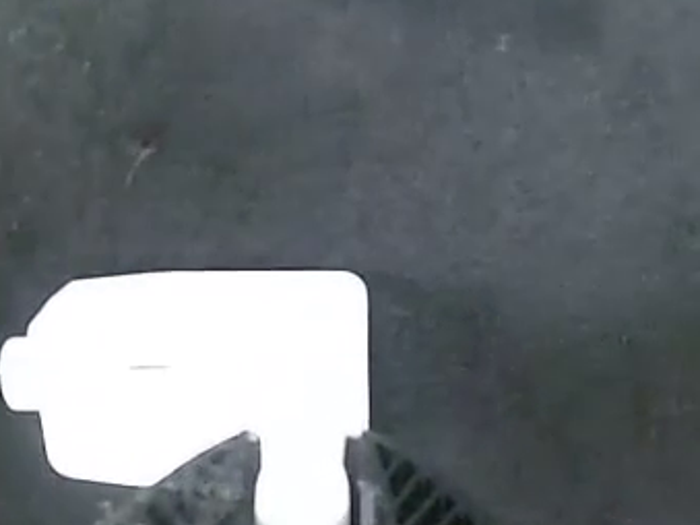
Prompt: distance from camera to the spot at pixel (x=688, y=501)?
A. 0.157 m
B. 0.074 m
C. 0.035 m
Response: A

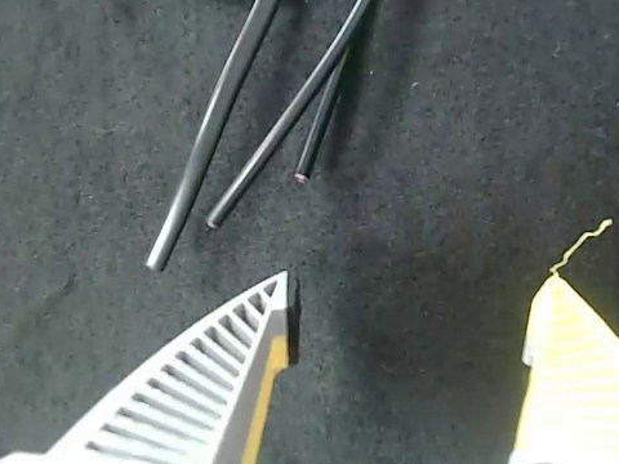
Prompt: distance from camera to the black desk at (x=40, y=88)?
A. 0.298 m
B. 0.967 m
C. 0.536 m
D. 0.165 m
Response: D

